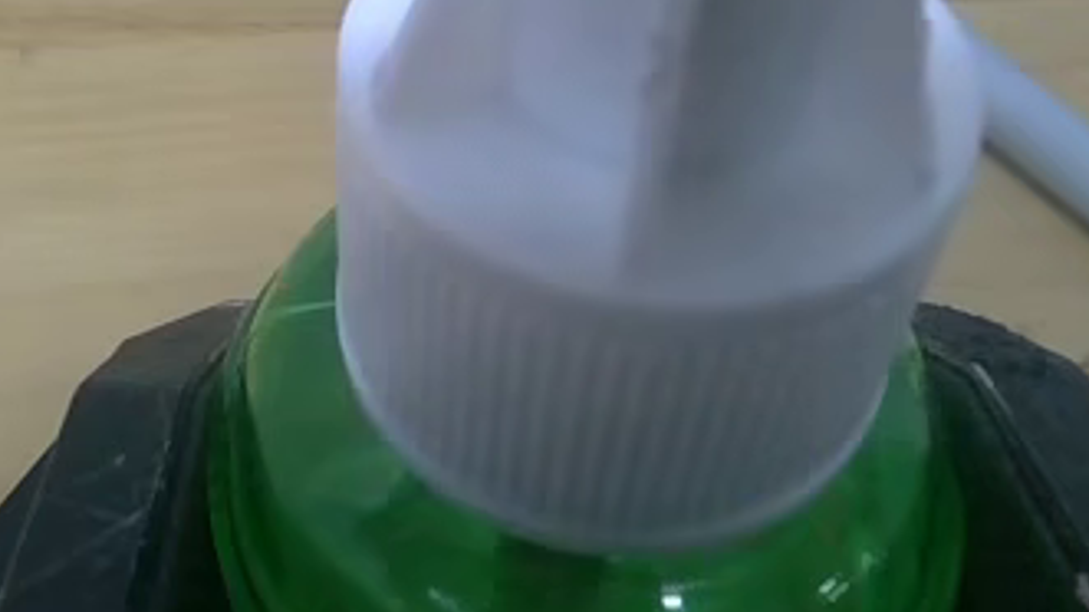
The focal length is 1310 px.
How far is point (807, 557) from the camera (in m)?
0.065
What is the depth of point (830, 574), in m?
0.066
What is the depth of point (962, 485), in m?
0.073
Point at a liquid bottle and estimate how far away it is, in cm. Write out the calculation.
Pixel: (590, 501)
Endpoints: (340, 163), (961, 192)
Size in pixels = √((961 − 340)² + (192 − 163)²) = 622 px
Physical size ≈ 2.7 cm
Depth = focal length × physical size / size in pixels = 1310 × 2.7 / 622 = 5.7 cm
